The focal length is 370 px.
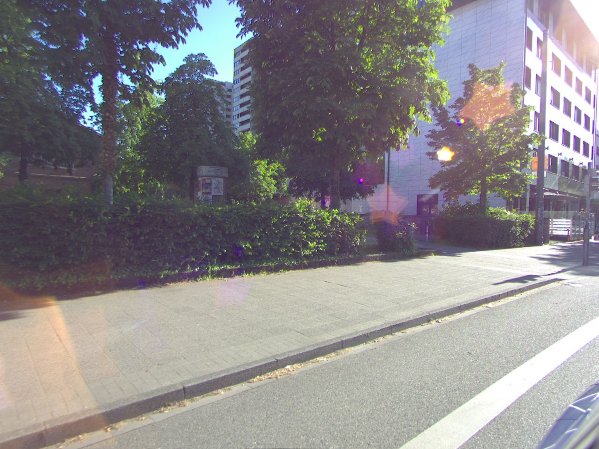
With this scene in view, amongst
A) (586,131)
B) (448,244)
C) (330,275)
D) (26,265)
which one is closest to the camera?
(26,265)

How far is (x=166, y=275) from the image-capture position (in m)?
7.00

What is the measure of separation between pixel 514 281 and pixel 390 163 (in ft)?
102

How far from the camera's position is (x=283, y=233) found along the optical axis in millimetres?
9376

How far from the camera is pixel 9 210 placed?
18.3 feet

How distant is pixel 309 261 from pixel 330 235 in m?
1.20

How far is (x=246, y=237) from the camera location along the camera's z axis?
8528mm

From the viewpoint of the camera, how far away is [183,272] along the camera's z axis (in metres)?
7.25

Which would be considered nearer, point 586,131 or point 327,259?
point 327,259

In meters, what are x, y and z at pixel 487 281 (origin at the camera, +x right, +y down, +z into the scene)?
(4.12, 1.21, 8.39)

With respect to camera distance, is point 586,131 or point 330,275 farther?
point 586,131

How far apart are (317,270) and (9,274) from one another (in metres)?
6.06

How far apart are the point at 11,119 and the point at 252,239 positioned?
11973mm

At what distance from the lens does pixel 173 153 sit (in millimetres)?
18874

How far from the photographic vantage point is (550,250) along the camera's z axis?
17480 mm

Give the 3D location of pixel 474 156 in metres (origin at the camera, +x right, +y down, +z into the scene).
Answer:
(8.89, -3.31, 19.36)

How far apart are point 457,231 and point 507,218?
2.71 metres

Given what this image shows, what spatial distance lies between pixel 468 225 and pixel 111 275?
54.9 feet

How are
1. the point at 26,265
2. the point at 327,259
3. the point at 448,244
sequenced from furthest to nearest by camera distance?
the point at 448,244, the point at 327,259, the point at 26,265

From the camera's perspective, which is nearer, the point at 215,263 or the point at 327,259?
the point at 215,263

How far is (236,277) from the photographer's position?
778cm

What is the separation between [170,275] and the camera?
7.08 meters

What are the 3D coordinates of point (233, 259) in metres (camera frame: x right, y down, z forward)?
(-1.53, 0.77, 8.43)
